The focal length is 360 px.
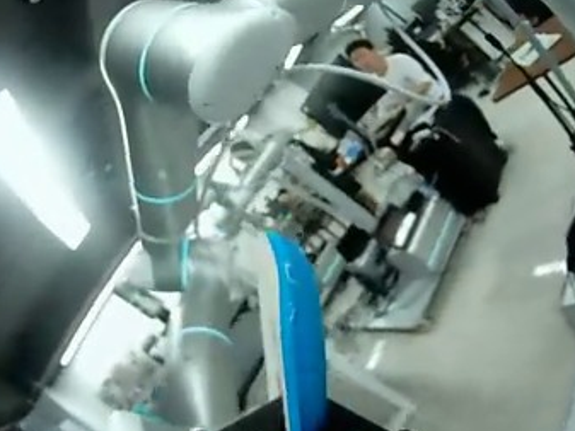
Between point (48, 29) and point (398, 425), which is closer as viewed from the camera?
point (398, 425)

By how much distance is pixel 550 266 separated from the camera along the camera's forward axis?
1.14 meters

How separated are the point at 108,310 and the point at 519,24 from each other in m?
5.41

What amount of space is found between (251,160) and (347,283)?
167.7cm

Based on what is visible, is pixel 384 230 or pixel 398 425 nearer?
pixel 398 425

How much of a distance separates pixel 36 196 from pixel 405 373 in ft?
7.50

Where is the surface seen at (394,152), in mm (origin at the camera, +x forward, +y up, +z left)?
(2070, 389, -631)

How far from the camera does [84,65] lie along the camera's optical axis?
90.19 inches

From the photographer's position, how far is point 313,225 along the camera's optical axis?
4.04m

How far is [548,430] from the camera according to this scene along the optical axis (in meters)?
0.69

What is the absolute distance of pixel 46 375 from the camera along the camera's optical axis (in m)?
3.95

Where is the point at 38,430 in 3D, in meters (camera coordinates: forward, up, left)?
(1.193, -0.959, 1.229)

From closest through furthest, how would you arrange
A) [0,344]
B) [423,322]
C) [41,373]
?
[423,322] → [0,344] → [41,373]

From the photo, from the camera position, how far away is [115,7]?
217.7 cm

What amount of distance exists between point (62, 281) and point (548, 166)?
5062 millimetres

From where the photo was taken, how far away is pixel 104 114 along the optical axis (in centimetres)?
291.3

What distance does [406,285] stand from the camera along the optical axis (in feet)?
6.43

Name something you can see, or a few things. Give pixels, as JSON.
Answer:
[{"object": "insole", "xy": [297, 401]}]
